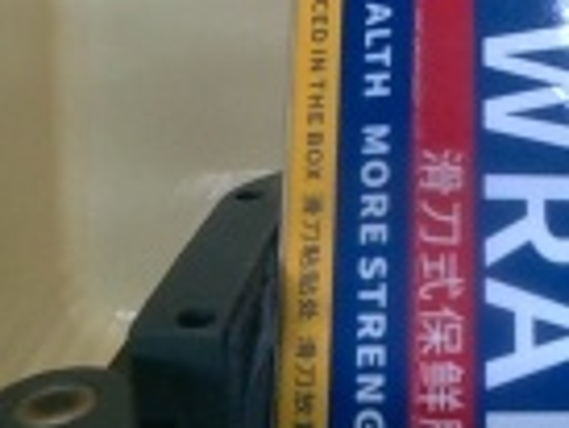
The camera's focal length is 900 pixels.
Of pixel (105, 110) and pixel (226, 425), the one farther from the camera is pixel (105, 110).
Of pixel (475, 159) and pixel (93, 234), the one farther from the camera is pixel (93, 234).
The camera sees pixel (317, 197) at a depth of 82 mm.
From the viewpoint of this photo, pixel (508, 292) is 78 mm away.
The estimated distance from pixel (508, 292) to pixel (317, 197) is 19 mm.
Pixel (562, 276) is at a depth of 77 mm.
